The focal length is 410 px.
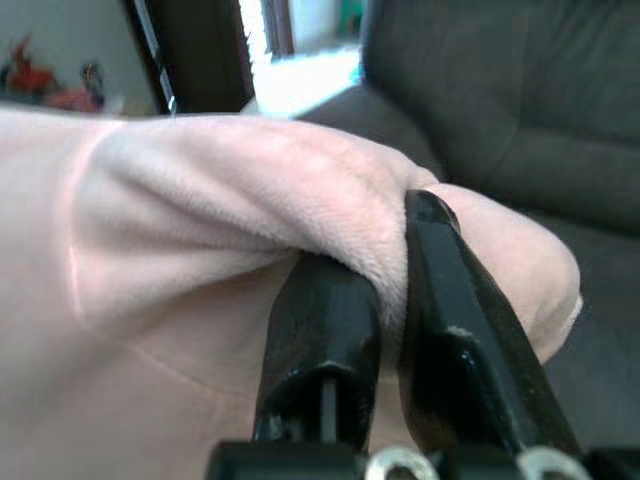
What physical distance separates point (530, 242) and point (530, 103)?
59.3 centimetres

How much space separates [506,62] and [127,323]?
0.644 metres

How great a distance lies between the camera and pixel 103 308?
0.310 feet

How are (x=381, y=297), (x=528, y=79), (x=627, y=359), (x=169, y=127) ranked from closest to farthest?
1. (x=381, y=297)
2. (x=169, y=127)
3. (x=627, y=359)
4. (x=528, y=79)

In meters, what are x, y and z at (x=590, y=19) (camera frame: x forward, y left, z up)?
(0.537, -0.363, 0.279)

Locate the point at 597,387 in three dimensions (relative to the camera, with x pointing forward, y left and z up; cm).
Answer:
(38.2, -26.7, -15.2)

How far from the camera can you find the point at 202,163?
0.077 meters

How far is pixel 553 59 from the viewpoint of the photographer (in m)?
0.560

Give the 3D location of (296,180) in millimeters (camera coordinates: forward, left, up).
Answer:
(66, 4, 8)

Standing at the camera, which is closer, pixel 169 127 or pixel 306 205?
pixel 306 205

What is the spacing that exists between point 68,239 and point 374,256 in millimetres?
79

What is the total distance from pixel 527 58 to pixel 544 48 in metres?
0.023

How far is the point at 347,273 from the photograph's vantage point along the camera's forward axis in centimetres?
6.1

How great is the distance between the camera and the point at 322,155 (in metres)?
0.071

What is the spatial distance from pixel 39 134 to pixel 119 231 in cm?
5.1

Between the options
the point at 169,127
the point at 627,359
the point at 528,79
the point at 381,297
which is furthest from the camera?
the point at 528,79

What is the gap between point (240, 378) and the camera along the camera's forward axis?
10.0 cm

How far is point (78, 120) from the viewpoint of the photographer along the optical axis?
11.9cm

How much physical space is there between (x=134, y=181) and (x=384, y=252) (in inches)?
2.25

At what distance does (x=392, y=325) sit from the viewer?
2.54 inches

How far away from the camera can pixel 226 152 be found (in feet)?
0.245

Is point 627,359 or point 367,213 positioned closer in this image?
point 367,213

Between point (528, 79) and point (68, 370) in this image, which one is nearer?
point (68, 370)
